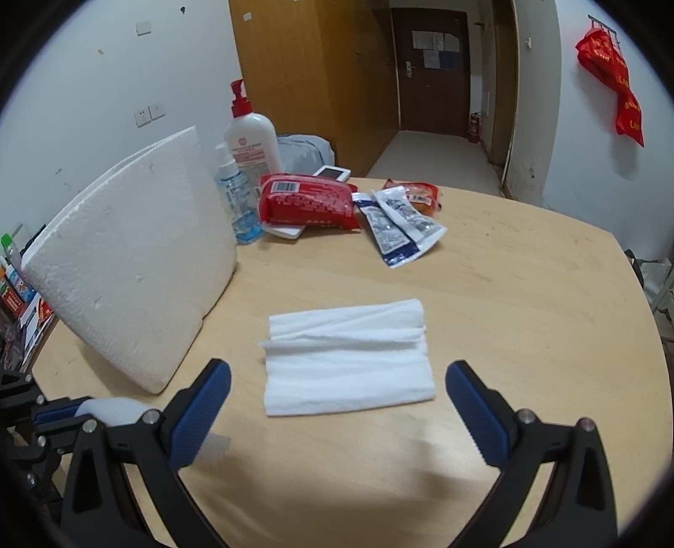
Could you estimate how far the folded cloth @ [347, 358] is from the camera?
7.0in.
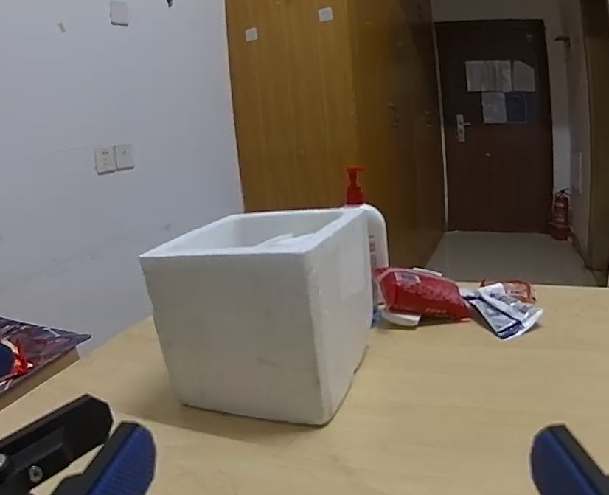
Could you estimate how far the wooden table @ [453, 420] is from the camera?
13.9in.
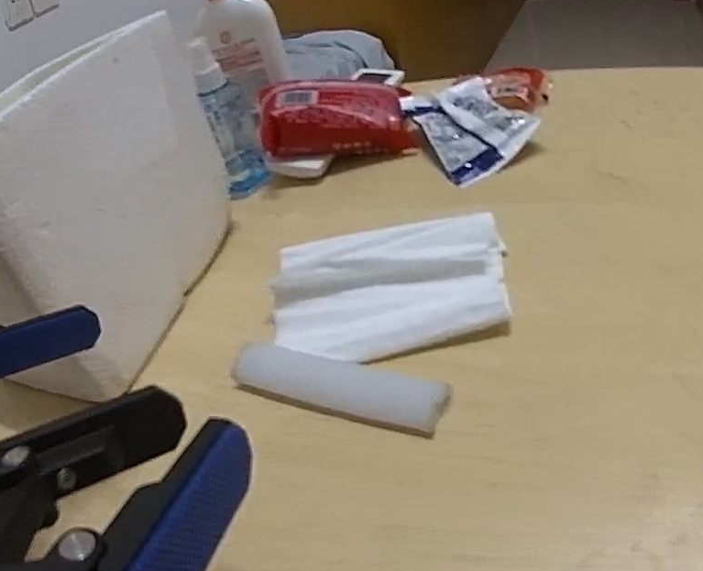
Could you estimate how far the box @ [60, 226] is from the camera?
10.1in.
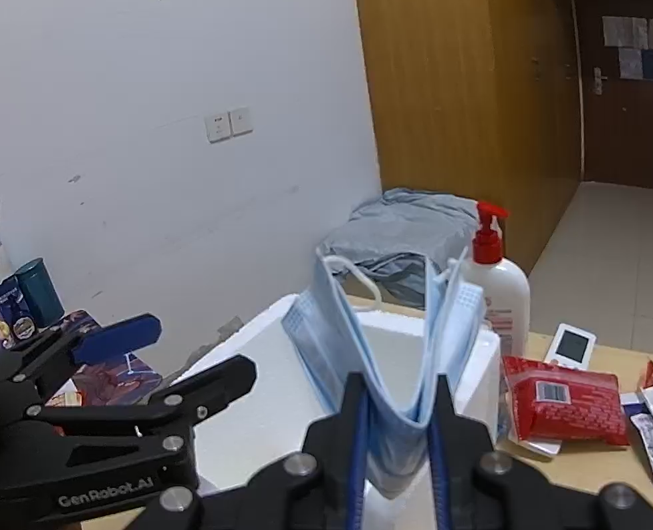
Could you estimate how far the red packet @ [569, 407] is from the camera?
10.9in.
